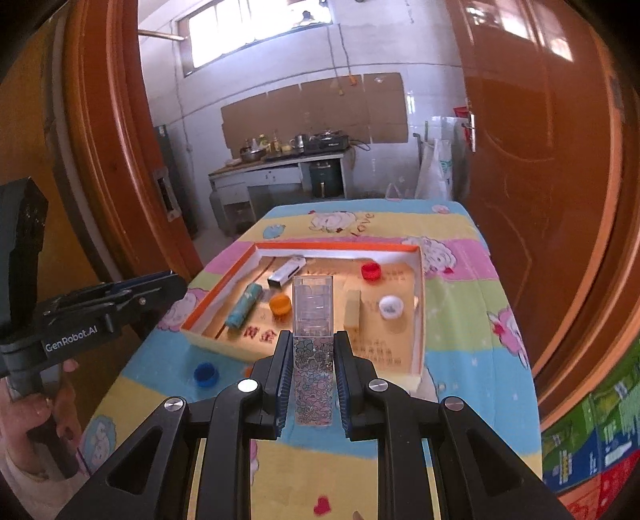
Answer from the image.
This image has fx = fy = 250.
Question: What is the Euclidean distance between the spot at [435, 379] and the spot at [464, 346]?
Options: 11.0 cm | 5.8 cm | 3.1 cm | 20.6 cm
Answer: 5.8 cm

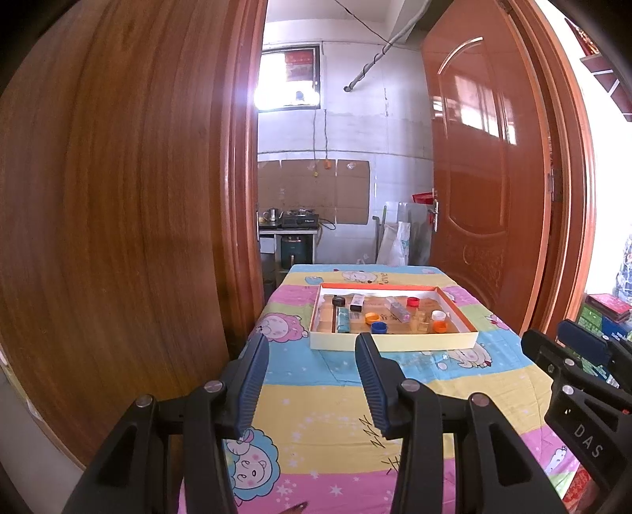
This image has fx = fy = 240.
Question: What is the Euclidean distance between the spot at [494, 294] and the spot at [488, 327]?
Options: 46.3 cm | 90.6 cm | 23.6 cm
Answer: 46.3 cm

